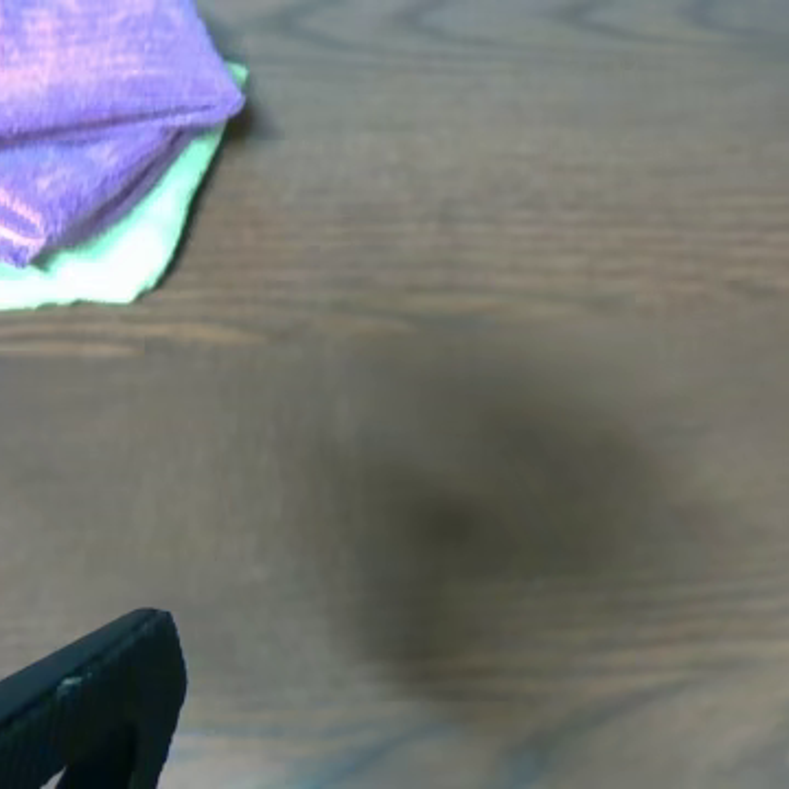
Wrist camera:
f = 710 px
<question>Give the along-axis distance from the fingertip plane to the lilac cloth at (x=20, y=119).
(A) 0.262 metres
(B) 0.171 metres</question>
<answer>A</answer>
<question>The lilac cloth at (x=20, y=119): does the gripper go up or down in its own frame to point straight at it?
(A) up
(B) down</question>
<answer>A</answer>
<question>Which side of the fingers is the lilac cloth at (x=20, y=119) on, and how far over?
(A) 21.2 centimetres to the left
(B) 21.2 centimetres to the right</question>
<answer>A</answer>
